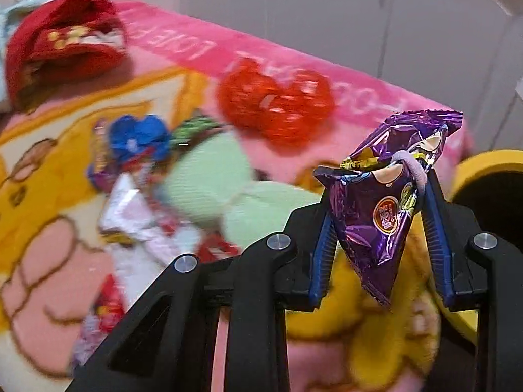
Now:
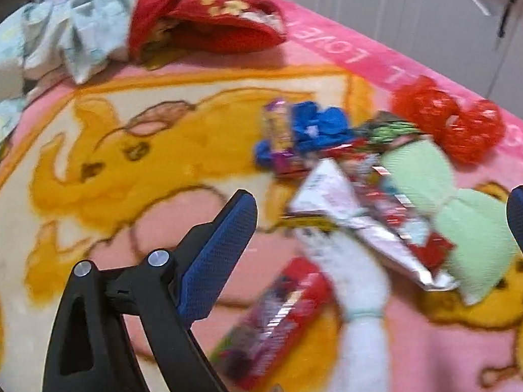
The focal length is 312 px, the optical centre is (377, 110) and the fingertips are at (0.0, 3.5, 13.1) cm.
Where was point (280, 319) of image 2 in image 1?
[95, 330]
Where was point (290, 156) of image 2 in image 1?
[106, 175]
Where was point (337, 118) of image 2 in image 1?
[152, 126]
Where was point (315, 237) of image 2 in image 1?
[118, 252]
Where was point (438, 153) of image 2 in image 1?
[238, 144]
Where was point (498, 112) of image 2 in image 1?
[325, 82]
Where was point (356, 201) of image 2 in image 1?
[148, 211]
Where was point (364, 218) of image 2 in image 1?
[150, 229]
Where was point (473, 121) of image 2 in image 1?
[289, 99]
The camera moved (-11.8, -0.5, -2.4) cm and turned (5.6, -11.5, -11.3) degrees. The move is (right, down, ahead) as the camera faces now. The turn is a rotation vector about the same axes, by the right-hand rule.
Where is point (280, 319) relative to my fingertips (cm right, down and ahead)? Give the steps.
Same point in image 1: (95, 330)
Lens distortion: too large to triangulate
Estimated depth ≈ 13.4 cm
Right of the camera ≈ -5.3 cm
Down from the camera ≈ 11.3 cm
Offset = (right, down, depth) − fingertips = (-5.3, 11.3, 13.4) − (0.0, 3.5, 13.1) = (-5.3, 7.8, 0.3) cm
Is that point where the fingertips would close? no
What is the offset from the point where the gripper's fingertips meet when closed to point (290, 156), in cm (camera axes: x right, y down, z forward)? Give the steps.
Same point in image 1: (106, 175)
Lens distortion: too large to triangulate
Estimated depth ≈ 23.3 cm
Right of the camera ≈ -6.8 cm
Down from the camera ≈ 3.6 cm
Offset = (right, down, depth) − fingertips = (-6.8, 3.6, 23.3) − (0.0, 3.5, 13.1) = (-6.8, 0.1, 10.2) cm
Is that point where the fingertips would close? no
